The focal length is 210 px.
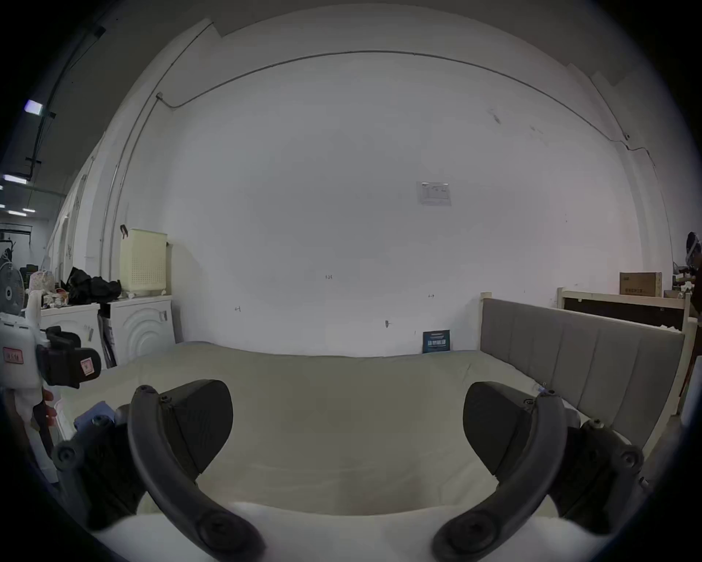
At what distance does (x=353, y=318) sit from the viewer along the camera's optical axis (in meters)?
1.228

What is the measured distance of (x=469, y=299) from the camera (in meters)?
1.182

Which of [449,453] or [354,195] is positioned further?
[354,195]

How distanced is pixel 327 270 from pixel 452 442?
105.9 cm

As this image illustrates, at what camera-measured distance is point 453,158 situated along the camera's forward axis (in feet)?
3.888

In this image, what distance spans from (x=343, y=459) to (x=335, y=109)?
76.81 inches

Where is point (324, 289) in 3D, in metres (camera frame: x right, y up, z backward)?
(-0.162, -0.046, -1.241)

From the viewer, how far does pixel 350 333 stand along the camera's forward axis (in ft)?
4.027

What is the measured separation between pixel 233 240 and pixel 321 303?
76.3cm

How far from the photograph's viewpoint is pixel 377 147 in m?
1.220

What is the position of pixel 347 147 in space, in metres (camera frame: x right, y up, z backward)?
(-0.022, 0.914, -1.233)

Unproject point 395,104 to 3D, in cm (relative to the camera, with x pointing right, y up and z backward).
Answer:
(34.0, 136.9, -120.4)

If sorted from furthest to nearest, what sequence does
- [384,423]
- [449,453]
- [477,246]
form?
1. [477,246]
2. [384,423]
3. [449,453]

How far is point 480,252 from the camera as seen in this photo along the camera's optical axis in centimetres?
117.8

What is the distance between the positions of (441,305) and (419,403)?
2.322 feet

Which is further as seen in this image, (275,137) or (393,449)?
(275,137)

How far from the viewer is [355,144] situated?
4.034 feet

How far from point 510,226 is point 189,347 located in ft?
7.876

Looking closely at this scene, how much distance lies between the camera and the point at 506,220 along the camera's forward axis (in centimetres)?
116.1

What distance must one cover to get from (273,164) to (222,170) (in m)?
0.477

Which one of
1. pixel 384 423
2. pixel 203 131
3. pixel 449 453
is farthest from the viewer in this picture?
pixel 203 131

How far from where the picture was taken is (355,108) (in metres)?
1.225

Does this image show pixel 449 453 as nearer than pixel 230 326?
Yes
